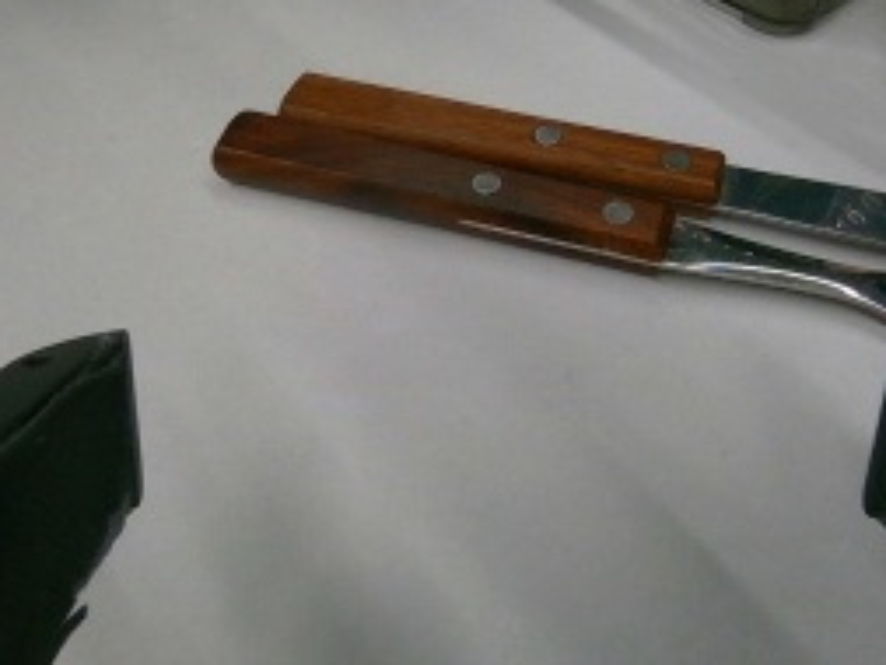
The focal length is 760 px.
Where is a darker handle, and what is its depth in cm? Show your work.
Position in the image: (316, 162)
Opposite edges: (217, 140), (665, 236)
Apparent size = √((665 − 217)² + (236 − 140)²) = 458 px
Real size ≈ 9.5 cm
Distance = focal length × real size ÷ apparent size = 760 × 9.5 ÷ 458 = 15.8 cm
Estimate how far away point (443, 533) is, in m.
0.121
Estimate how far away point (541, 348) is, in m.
0.140
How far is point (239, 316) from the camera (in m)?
0.149
